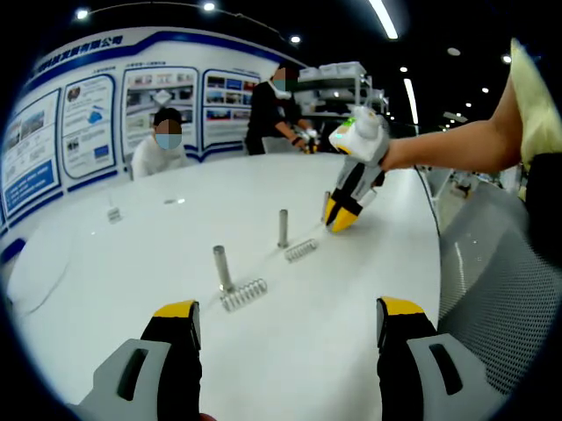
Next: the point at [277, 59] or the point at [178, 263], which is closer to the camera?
The point at [178, 263]

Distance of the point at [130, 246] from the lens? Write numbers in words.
Twenty-five centimetres

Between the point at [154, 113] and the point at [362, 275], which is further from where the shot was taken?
The point at [154, 113]

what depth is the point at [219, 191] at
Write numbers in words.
Fifty-three centimetres

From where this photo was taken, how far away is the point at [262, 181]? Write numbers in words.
Sixty-three centimetres

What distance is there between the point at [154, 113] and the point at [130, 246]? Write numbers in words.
Two hundred three centimetres

